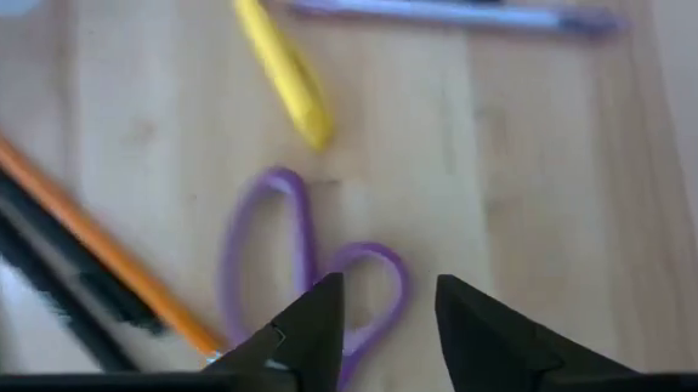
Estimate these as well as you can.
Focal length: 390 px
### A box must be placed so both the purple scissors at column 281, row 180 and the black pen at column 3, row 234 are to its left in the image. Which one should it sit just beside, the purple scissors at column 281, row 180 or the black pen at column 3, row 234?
the purple scissors

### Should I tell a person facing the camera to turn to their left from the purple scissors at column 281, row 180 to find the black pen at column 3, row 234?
no

